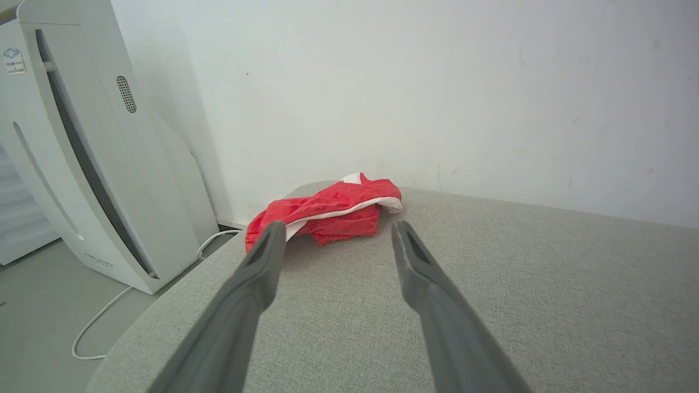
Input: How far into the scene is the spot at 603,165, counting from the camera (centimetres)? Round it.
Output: 51
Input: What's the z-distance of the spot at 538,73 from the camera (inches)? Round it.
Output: 19
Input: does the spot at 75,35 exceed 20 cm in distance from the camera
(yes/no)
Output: yes
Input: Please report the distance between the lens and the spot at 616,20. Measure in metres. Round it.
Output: 0.41
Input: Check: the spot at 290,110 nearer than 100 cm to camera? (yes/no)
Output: yes
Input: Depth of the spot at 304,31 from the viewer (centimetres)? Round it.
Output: 62
